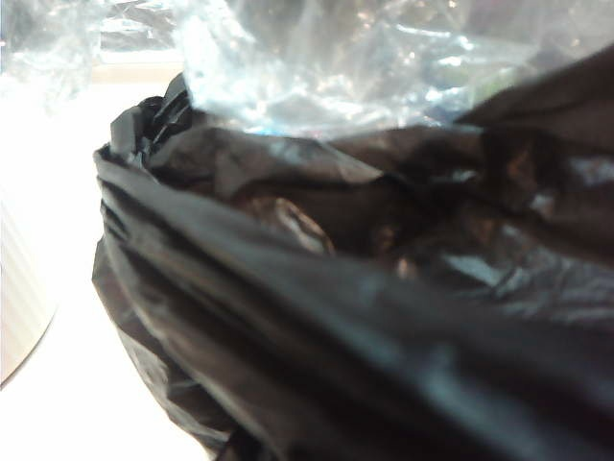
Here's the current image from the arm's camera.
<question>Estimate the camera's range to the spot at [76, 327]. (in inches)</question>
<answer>About 10.7 in from the camera.</answer>
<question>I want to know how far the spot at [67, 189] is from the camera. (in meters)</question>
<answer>It's roughly 0.416 m from the lens.</answer>
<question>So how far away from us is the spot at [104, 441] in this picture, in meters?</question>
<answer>That's 0.209 m.</answer>
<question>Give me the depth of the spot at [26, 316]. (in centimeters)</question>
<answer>I'd estimate 25.6 cm.</answer>
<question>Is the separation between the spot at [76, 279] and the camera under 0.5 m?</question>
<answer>Yep.</answer>
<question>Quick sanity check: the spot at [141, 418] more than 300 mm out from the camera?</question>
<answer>Nope.</answer>
